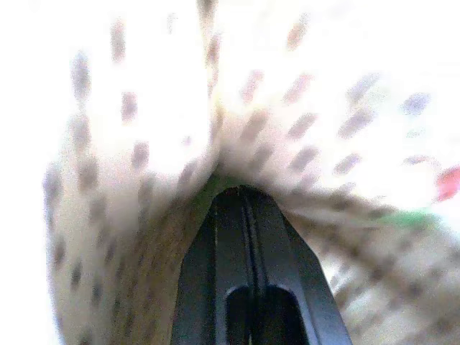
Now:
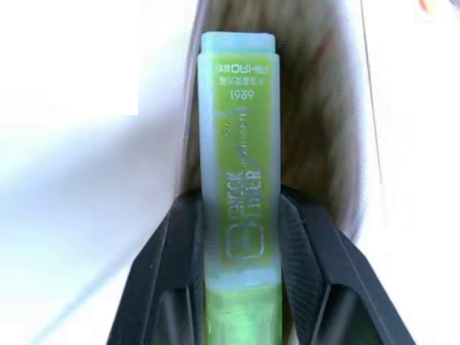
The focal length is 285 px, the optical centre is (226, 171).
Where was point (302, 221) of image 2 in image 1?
on the gripper
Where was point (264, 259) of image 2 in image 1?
out of view
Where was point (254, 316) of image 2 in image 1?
out of view
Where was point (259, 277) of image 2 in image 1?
out of view
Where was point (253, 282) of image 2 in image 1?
out of view
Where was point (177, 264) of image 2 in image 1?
on the gripper
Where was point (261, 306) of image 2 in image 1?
out of view
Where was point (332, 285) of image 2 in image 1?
on the gripper
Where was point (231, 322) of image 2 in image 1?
out of view
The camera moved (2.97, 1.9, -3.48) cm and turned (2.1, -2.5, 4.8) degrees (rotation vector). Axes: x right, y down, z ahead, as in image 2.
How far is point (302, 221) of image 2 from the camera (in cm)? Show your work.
Match in image 1: it moves with the camera, so can't triangulate
Depth by eye ≈ 7.2 cm
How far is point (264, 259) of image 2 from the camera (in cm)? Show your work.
Match in image 1: out of view, so can't triangulate
Depth by eye ≈ 8.9 cm
